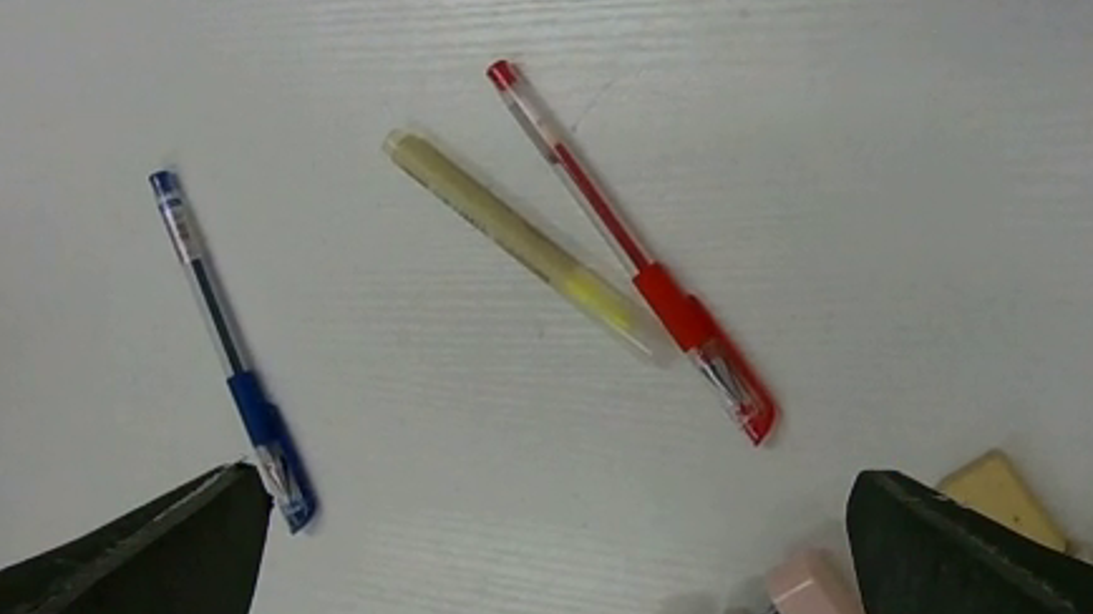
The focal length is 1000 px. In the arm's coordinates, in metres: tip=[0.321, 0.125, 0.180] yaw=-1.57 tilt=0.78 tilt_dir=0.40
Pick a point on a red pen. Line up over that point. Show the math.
Red pen: at (678, 310)
Spot straight below the gripper: (759, 339)
Gap right in the picture ≈ -0.025 m
Gap up in the picture ≈ 0.009 m
Picture right, in the arm's axes = (cos(yaw), sin(yaw)) = (cos(-1.57), sin(-1.57)) = (0.001, -1.000)
Picture up, in the arm's axes = (-sin(yaw), cos(yaw)) = (1.000, 0.001)
Move = gap right * picture right + gap up * picture up = -0.025 * (0.001, -1.000) + 0.009 * (1.000, 0.001) = (0.009, 0.025) m
Target = tip + move = (0.321, 0.125) + (0.009, 0.025) = (0.330, 0.150) m
Distance to move = sqrt(0.009^2 + 0.025^2) = 0.027 m
Lined up before the move (within 0.02 m)? 0.027 >= 0.02, so no
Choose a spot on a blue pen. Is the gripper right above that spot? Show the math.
Blue pen: at (288, 481)
Spot straight below the gripper: (759, 339)
Gap right in the picture ≈ -0.177 m
Gap up in the picture ≈ -0.062 m
Picture right, in the arm's axes = (cos(yaw), sin(yaw)) = (cos(-1.57), sin(-1.57)) = (0.001, -1.000)
Picture up, in the arm's axes = (-sin(yaw), cos(yaw)) = (1.000, 0.001)
Move = gap right * picture right + gap up * picture up = -0.177 * (0.001, -1.000) + (-0.062) * (1.000, 0.001) = (-0.062, 0.177) m
Target = tip + move = (0.321, 0.125) + (-0.062, 0.177) = (0.259, 0.302) m
Distance to move = sqrt((-0.062)^2 + 0.177^2) = 0.188 m
Lined up (within 0.02 m)? 0.188 >= 0.02, so no
